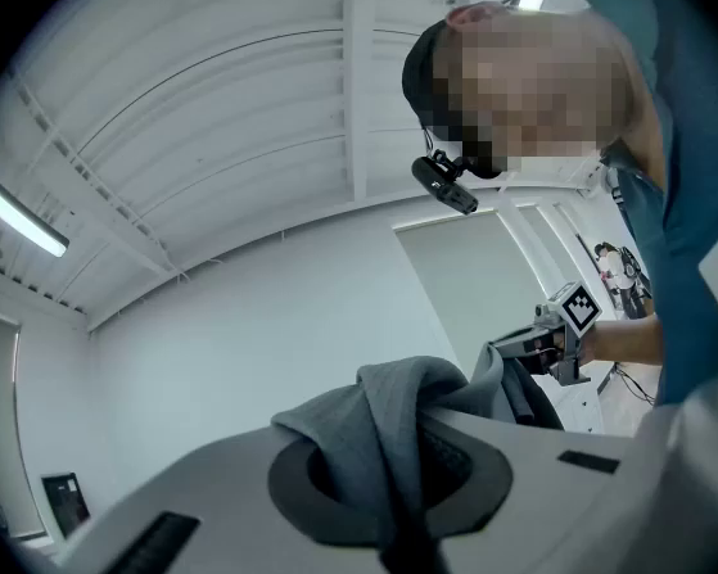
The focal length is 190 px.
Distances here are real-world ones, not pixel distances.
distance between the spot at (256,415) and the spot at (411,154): 2.30 meters
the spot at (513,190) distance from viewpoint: 1.95 meters
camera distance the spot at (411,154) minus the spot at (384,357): 0.20 meters
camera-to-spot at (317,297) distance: 1.42 meters
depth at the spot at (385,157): 1.42 meters
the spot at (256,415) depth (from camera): 1.09 meters
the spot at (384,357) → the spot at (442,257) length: 1.06 meters
